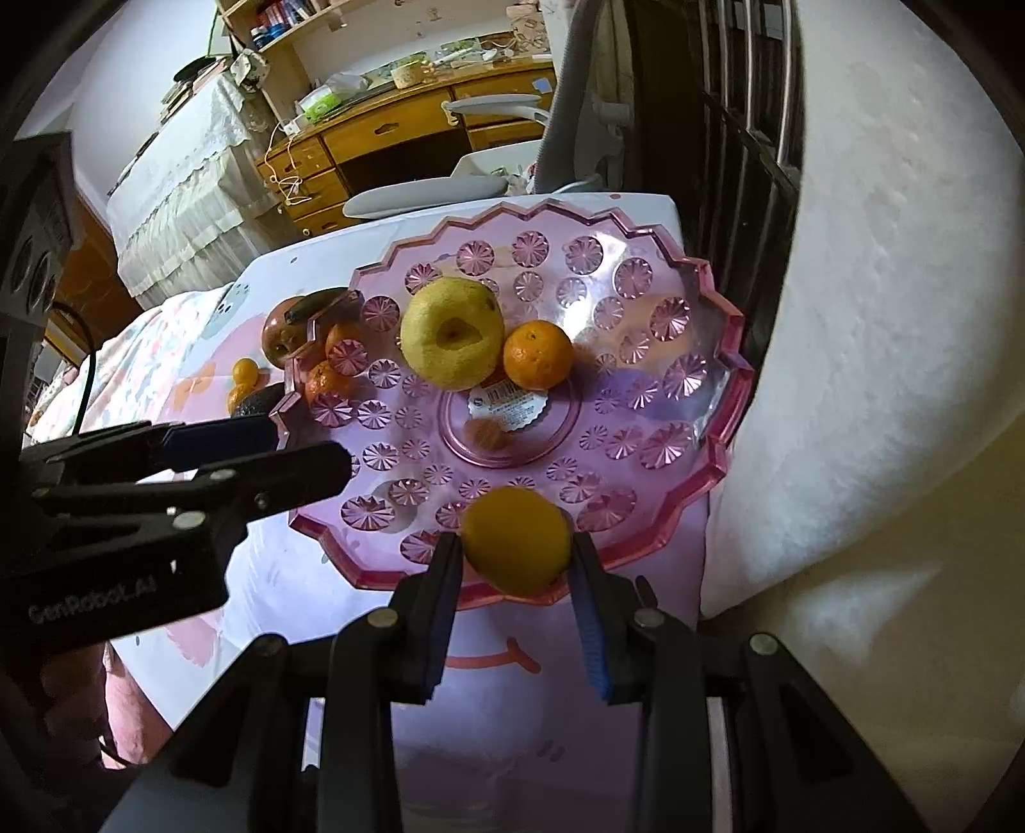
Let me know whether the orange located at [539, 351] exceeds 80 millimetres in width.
nope
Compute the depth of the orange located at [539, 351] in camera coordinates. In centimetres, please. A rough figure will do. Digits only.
23
